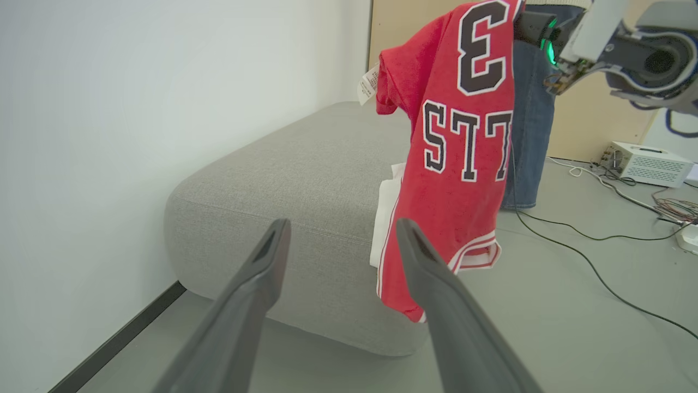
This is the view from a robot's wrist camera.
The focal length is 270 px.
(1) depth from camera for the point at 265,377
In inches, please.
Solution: The depth is 20.4in.
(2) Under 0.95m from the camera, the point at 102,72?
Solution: Yes
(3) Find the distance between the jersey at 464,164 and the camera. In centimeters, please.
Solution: I'd estimate 25.1cm.
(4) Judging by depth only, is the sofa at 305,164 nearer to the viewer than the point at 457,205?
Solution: No
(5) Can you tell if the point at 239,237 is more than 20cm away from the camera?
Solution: Yes
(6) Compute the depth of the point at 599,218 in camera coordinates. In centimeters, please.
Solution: That's 104.0cm.
